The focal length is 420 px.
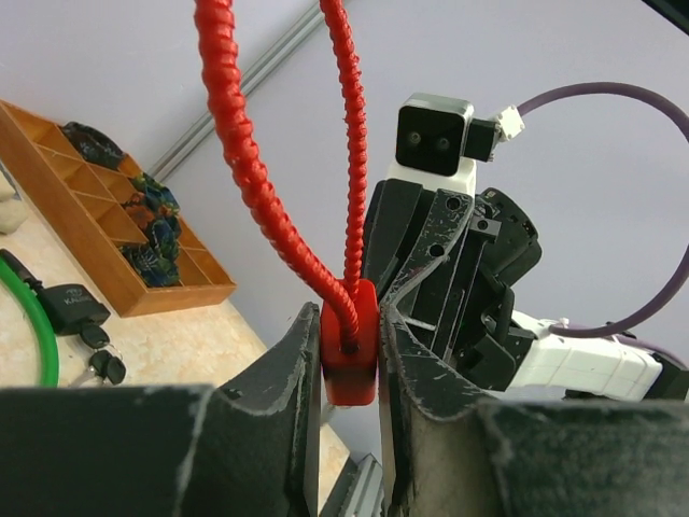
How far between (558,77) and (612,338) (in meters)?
0.554

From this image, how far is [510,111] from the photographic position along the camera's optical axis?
0.262m

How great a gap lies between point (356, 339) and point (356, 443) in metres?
0.762

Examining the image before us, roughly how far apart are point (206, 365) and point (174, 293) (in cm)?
11.0

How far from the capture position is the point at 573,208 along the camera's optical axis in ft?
2.464

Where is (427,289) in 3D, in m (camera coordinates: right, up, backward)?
(0.044, -0.017, -0.237)

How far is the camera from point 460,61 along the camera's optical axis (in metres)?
0.816

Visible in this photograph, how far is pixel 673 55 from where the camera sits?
73.5cm

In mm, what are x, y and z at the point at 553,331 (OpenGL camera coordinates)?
(188, -66, -387)

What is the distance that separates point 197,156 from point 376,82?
1.358ft

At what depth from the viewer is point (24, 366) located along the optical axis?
0.363 meters

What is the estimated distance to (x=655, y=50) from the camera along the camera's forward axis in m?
0.741

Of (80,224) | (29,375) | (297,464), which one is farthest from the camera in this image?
(80,224)

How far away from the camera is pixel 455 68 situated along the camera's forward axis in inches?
32.13

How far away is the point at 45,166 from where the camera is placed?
0.538 metres

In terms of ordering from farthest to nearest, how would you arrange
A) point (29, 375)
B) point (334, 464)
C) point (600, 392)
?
point (334, 464), point (600, 392), point (29, 375)

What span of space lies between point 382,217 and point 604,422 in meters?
0.208

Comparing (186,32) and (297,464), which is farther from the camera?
(186,32)

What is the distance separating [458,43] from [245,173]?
882mm

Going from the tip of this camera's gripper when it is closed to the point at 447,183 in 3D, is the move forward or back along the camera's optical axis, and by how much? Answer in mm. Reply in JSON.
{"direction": "forward", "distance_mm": 115}

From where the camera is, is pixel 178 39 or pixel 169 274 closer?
pixel 169 274

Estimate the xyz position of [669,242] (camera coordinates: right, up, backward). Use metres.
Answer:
(0.549, 0.028, -0.716)

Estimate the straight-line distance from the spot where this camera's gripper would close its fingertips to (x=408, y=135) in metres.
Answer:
0.151

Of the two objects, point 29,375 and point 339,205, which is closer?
point 29,375

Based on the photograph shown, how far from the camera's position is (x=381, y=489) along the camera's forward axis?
0.736m

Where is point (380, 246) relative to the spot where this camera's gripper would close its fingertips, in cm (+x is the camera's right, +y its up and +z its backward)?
(1.5, 2.6, -7.5)

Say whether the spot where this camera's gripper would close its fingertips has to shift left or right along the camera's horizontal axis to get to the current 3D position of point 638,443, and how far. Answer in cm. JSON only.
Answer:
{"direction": "right", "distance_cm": 2.1}
